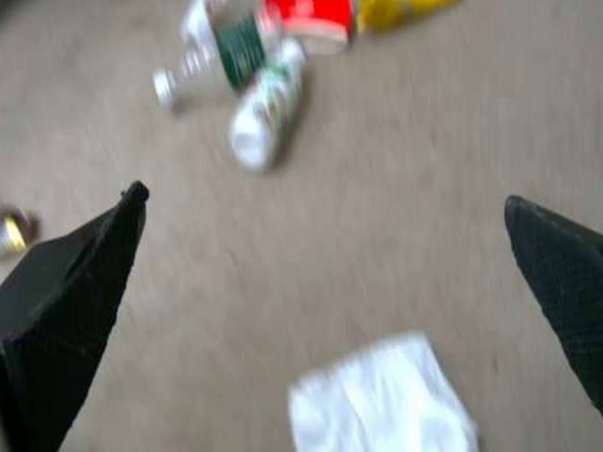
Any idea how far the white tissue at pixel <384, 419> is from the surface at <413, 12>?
~400 mm
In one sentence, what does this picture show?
A slightly blurry view between two dark gripper fingers shows bottles and other colourful items near the top and a white, tissue-like piece near the bottom.
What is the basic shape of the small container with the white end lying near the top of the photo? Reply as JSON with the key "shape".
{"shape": "cylinder"}
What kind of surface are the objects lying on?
They are lying on a plain greyish-brown surface.
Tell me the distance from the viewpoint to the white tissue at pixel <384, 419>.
~276 mm
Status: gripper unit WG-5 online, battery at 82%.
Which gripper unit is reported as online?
WG-5
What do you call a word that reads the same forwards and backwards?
A palindrome
